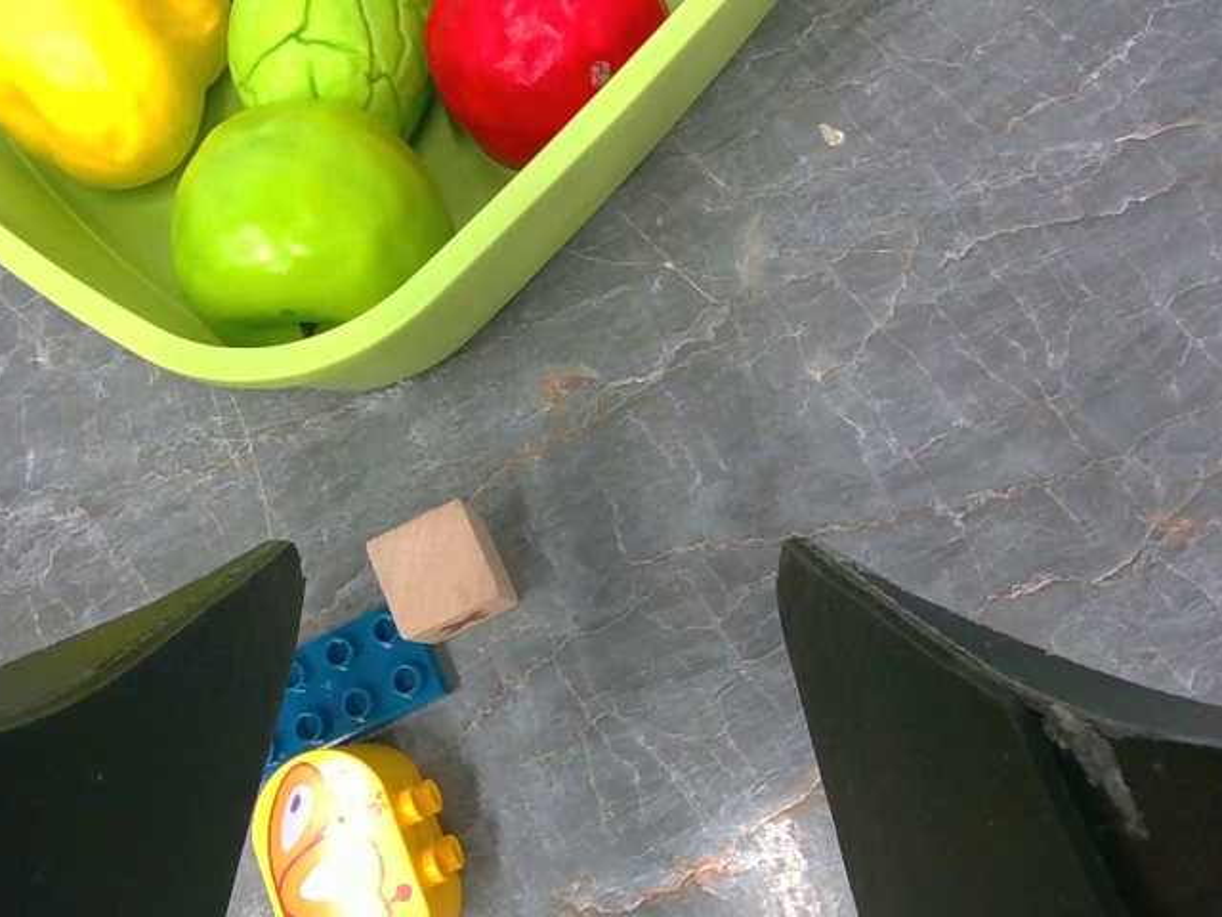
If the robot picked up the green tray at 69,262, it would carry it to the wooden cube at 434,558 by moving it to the right in the frame.
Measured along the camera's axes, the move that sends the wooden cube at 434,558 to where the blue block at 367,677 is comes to 22 millimetres left, 37 millimetres down and 15 millimetres forward.
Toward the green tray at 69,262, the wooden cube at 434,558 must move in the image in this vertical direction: up.
